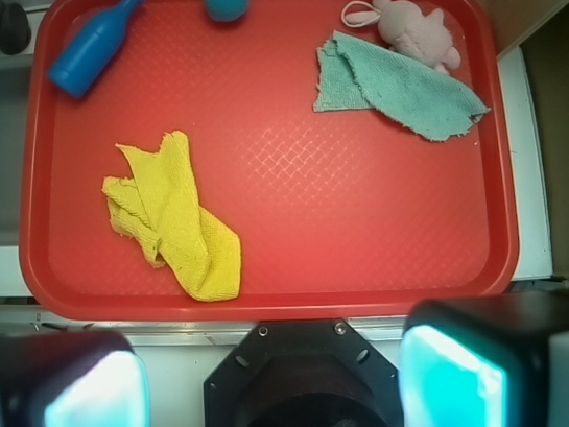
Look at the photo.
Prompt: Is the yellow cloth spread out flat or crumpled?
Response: The yellow cloth is crumpled and partly folded over itself.

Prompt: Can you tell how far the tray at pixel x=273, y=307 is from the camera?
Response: ~28.1 centimeters

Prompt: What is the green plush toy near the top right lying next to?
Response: The plush toy is pink, not green; it's next to a teal cloth.

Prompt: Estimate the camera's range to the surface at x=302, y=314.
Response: ~28.3 centimeters

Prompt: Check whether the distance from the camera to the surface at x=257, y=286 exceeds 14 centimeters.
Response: yep

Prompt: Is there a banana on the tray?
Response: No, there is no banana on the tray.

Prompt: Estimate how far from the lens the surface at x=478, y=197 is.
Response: ~31.5 centimeters

